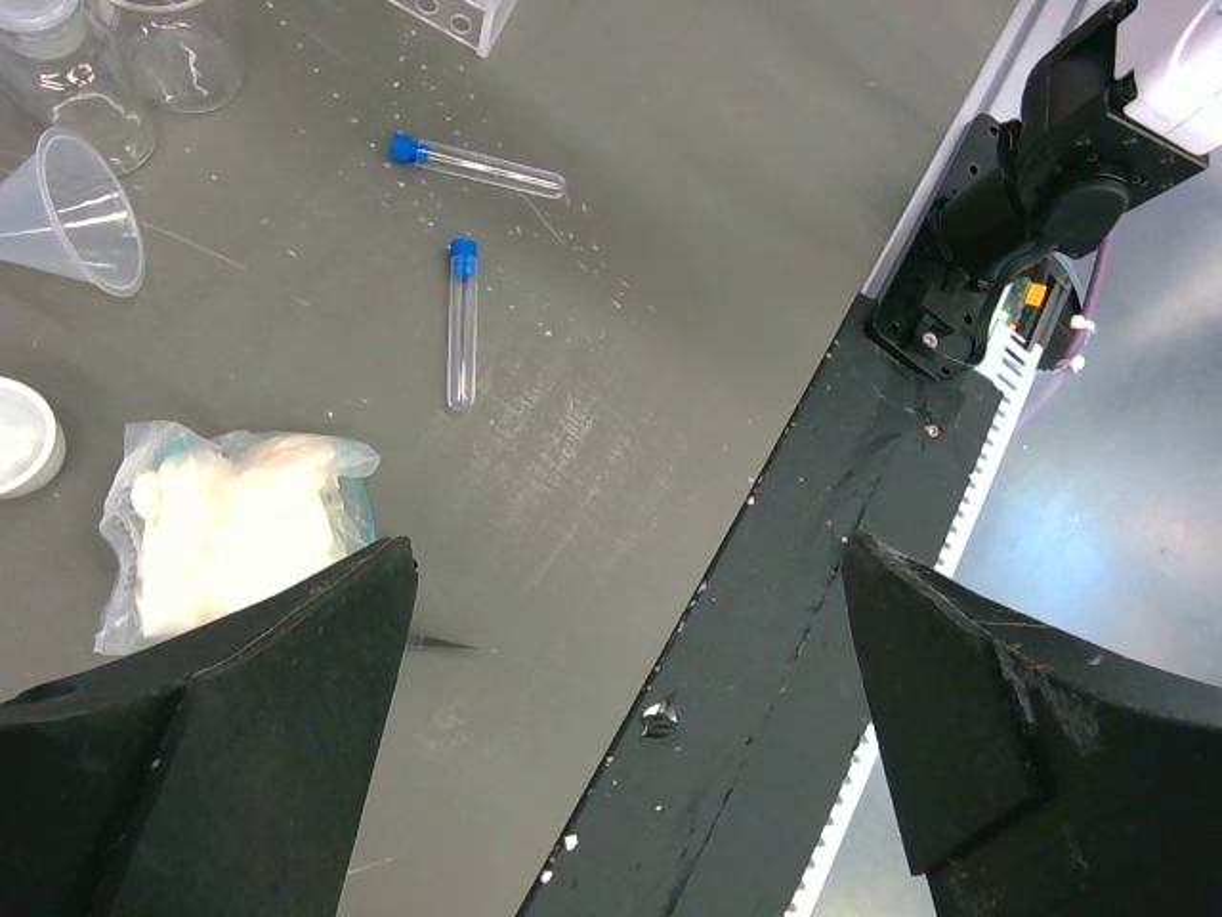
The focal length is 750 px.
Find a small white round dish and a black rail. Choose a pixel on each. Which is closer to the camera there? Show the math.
Small white round dish: pixel (18, 436), depth ≈ 26.8 cm
Black rail: pixel (766, 631), depth ≈ 38.1 cm
Comparison: 26.8 < 38.1
Closer to the camera: small white round dish
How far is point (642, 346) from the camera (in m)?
0.393
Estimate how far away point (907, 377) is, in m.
0.441
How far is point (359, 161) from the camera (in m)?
0.363
